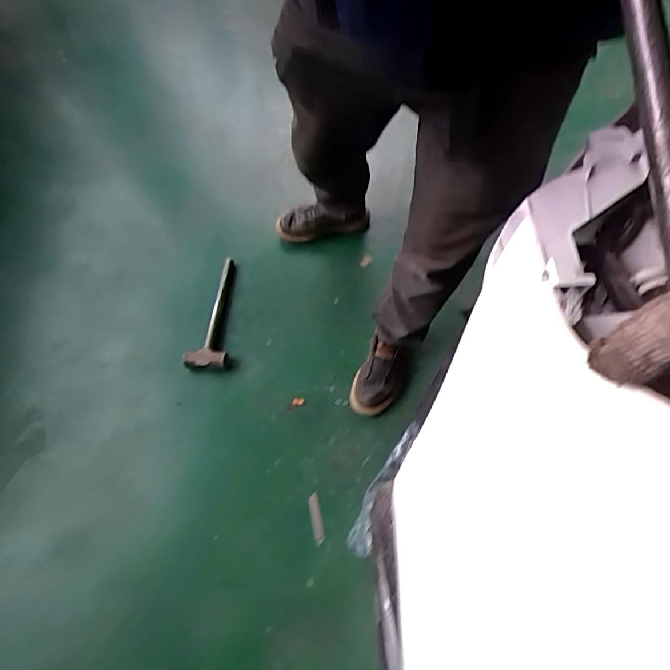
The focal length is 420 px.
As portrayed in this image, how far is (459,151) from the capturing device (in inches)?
19.99

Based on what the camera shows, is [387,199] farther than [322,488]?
Yes

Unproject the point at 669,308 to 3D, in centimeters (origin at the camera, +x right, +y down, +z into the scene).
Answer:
(14.5, -1.2, 18.3)

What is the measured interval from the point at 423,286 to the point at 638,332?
0.56m

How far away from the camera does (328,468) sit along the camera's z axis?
974 mm

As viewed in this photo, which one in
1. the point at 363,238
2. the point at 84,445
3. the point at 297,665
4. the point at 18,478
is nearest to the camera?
the point at 297,665

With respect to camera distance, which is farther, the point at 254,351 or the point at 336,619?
the point at 254,351

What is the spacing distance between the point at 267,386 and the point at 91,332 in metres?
0.48

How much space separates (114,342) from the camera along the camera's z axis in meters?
1.14

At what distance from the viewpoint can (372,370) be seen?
100.0cm

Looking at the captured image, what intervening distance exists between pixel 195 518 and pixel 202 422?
20.8 cm

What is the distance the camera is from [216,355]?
105.0 cm

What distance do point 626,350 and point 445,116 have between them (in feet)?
1.33

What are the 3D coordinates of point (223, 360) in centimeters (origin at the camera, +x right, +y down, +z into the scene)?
(-27.8, 6.3, 105.1)

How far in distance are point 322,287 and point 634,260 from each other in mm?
752

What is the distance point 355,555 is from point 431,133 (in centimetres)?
79.0

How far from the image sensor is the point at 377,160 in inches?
48.04

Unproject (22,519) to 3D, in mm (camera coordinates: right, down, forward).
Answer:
(-640, 378, 863)

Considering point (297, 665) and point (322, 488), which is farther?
point (322, 488)

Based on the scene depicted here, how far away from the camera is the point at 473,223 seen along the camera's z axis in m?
0.58

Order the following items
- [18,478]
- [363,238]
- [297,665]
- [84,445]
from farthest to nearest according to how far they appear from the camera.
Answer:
[363,238], [84,445], [18,478], [297,665]

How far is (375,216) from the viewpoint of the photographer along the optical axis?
4.068 ft

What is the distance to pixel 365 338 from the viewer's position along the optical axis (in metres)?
1.14
